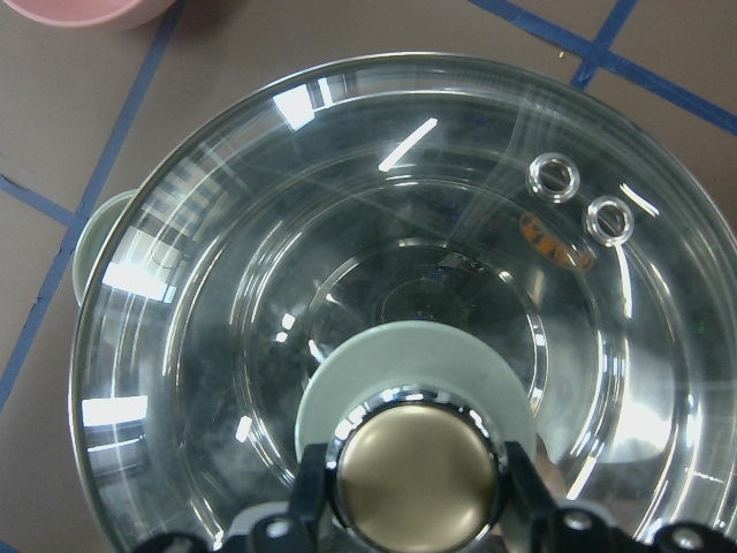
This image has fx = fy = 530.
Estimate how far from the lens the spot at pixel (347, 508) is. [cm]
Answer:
Roughly 14.2 centimetres
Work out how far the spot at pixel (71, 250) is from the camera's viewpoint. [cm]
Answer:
Roughly 35.2 centimetres
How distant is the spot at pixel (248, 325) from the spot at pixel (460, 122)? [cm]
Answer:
Roughly 13.8 centimetres
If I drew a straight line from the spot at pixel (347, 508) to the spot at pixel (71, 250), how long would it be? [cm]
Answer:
Roughly 29.6 centimetres
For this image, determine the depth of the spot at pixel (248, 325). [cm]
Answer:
Roughly 26.2 centimetres
